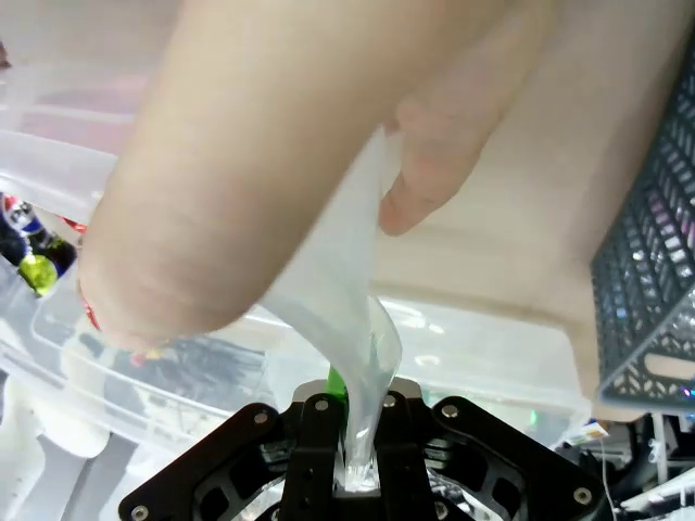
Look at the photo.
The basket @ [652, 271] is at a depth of 8.0 inches.
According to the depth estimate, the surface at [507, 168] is 10.8 inches from the camera.
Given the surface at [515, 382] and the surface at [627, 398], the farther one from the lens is the surface at [515, 382].
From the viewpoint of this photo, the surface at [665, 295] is 7.2 inches away.
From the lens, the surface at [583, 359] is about 16.1 inches away.
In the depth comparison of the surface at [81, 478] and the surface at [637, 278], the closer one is the surface at [637, 278].
